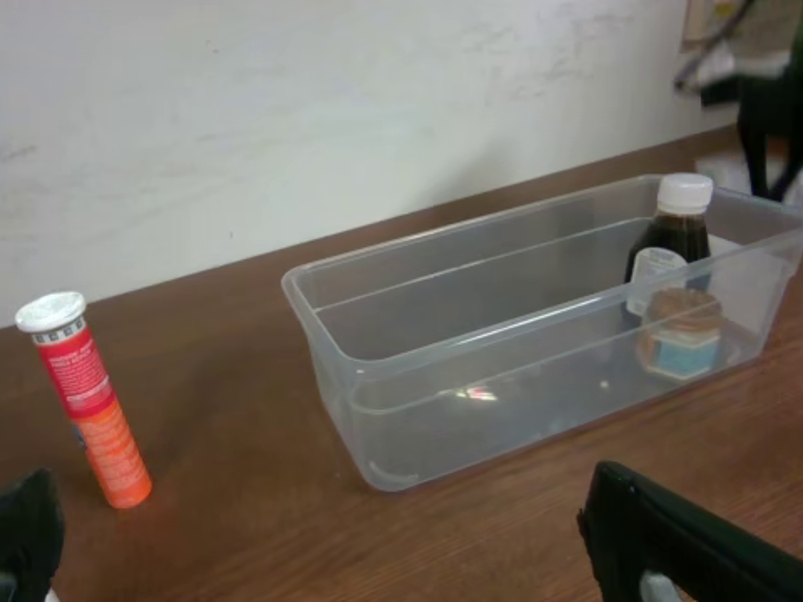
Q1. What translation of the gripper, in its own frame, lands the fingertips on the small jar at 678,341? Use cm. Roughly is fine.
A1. Right by 22 cm, down by 10 cm and forward by 22 cm.

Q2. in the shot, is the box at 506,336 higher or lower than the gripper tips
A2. Higher.

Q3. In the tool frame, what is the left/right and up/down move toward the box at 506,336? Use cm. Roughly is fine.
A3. Right by 9 cm and down by 7 cm.

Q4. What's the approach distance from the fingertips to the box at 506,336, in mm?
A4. 171 mm.

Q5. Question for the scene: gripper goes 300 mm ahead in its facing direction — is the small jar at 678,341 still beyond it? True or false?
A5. False.

